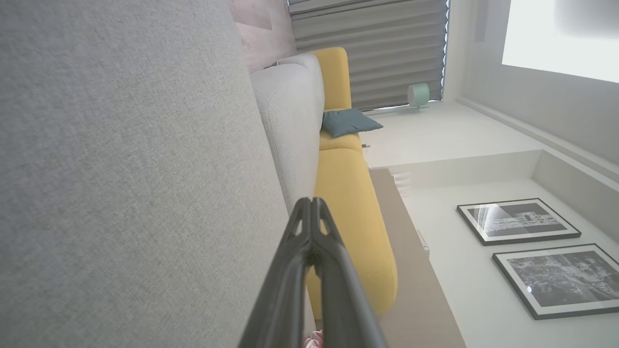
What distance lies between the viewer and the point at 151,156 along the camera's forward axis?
170mm

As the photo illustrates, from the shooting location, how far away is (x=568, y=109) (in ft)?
6.121

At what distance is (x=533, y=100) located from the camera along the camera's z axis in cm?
222.4

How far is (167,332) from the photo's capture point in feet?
0.566

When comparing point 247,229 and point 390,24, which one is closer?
point 247,229

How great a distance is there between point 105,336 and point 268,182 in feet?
0.979

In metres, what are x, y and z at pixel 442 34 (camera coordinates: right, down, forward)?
(1.817, -2.055, 3.148)

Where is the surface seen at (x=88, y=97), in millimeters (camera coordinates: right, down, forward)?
(-128, -51, 131)

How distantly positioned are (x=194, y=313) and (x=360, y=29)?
3.785 metres

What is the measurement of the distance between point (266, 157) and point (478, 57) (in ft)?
12.405

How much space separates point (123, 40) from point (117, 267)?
0.497ft

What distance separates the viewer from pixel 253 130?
37.5cm

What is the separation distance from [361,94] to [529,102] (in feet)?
6.620

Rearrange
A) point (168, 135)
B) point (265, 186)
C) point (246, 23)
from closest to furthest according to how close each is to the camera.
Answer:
point (168, 135)
point (265, 186)
point (246, 23)

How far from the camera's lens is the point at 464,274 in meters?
1.347

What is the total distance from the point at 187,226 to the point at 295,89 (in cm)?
83.8

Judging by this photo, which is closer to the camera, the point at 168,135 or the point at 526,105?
the point at 168,135

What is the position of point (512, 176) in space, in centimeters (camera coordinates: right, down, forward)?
(177.3, -7.1, 201.0)

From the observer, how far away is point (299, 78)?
3.592ft

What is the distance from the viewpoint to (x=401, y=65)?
3.364 meters

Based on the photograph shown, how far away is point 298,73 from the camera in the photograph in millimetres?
1166

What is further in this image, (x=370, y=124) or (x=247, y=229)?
(x=370, y=124)

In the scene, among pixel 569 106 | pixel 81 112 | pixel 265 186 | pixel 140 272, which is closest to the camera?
pixel 81 112
